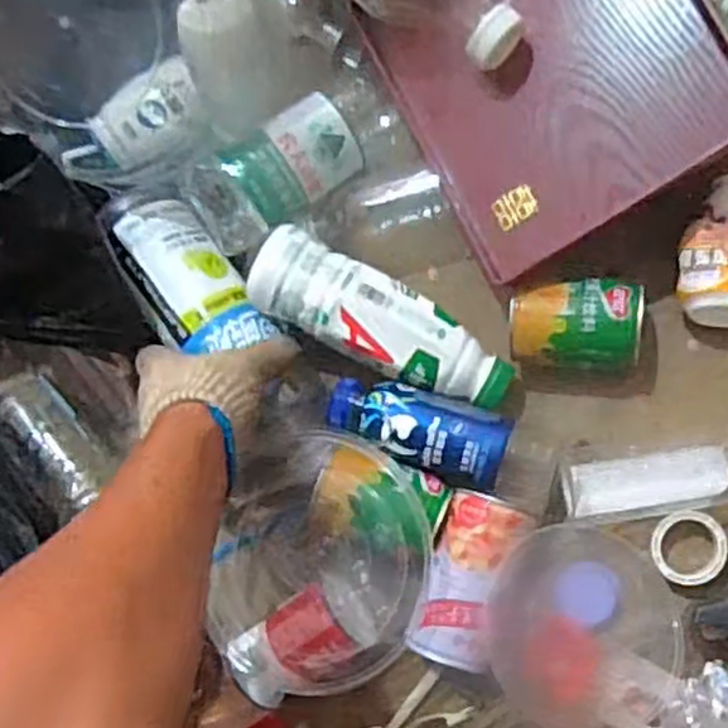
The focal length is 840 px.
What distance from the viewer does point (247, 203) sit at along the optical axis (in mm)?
634

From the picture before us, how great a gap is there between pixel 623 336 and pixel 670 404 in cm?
8.5

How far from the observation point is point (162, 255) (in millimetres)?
635

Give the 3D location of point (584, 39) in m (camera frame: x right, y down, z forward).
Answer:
(0.151, -0.211, 0.571)

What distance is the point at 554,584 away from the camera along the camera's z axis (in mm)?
583

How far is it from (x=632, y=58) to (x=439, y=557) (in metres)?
0.352

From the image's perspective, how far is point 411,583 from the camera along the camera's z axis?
0.548 m

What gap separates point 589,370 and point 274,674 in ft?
1.016

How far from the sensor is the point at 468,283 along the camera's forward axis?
2.155 ft

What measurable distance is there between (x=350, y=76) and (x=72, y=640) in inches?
17.81

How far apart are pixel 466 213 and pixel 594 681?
34.6cm

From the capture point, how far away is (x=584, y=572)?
579mm

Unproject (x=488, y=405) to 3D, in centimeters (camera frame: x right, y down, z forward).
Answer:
(9.4, 3.3, 60.3)

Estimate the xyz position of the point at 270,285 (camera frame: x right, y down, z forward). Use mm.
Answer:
(-57, -48, 596)

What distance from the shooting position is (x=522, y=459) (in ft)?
1.903

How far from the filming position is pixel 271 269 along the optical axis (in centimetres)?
59.4

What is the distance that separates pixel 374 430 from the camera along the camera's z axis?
593 mm

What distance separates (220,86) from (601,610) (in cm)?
44.6
